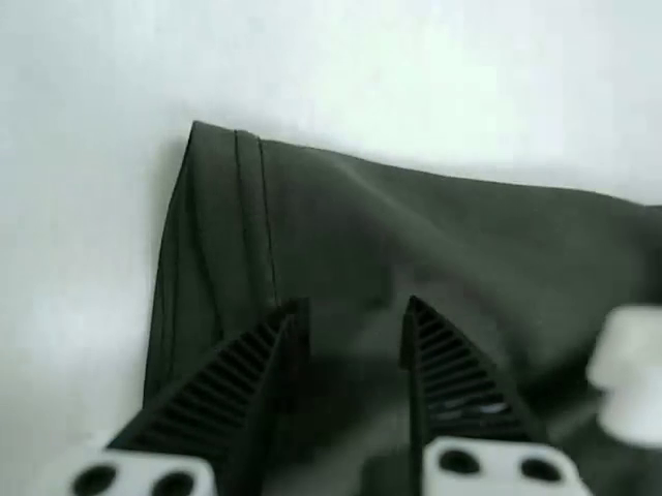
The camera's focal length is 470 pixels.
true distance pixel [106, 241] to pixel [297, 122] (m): 0.070
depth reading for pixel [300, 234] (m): 0.140
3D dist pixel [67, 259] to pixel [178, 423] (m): 0.085
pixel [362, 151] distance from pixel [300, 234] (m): 0.034
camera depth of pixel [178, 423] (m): 0.086
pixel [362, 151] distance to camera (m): 0.148
